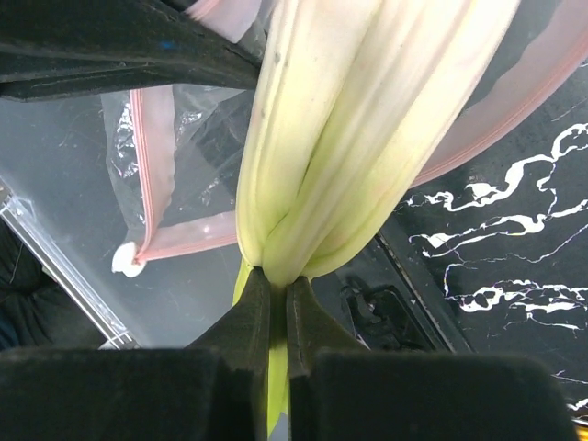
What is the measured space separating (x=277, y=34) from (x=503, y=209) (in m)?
0.301

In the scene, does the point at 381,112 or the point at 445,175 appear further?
the point at 445,175

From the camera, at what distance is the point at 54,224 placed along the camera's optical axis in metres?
0.627

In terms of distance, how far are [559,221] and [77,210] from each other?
0.598 m

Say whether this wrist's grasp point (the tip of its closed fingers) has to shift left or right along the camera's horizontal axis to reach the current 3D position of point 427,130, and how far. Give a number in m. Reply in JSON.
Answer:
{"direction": "right", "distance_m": 0.042}

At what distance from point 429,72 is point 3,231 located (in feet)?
3.361

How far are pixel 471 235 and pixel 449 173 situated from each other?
0.064 meters

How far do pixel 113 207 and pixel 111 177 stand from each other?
1.95 inches

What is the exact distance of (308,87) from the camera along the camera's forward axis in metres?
0.103

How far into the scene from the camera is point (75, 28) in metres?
0.068

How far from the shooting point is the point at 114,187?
20.53 inches

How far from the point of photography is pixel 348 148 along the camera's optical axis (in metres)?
0.111

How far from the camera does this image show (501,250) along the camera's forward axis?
0.356 metres

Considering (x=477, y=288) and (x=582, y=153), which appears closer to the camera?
(x=582, y=153)

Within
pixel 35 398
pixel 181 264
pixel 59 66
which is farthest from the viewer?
pixel 181 264

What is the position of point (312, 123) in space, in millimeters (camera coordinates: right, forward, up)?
(5, 107, 26)

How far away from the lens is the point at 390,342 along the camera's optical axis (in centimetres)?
44.7

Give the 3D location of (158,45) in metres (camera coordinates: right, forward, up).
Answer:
(-0.029, 0.083, 0.037)

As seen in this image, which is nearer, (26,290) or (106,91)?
(106,91)

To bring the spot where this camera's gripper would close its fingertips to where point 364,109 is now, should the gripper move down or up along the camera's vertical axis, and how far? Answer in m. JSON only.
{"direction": "up", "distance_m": 0.050}

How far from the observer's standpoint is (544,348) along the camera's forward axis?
387mm

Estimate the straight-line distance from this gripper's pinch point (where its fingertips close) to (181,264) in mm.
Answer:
426

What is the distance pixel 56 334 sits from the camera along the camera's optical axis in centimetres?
86.7

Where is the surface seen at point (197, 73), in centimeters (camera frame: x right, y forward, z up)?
(-2.5, 10.1, 3.7)

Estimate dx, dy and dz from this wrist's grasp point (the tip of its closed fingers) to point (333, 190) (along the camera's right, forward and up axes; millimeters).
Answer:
(16, -33, 29)

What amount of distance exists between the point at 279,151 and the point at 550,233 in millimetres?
311

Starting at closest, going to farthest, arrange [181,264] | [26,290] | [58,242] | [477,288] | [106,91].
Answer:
[106,91]
[477,288]
[181,264]
[58,242]
[26,290]
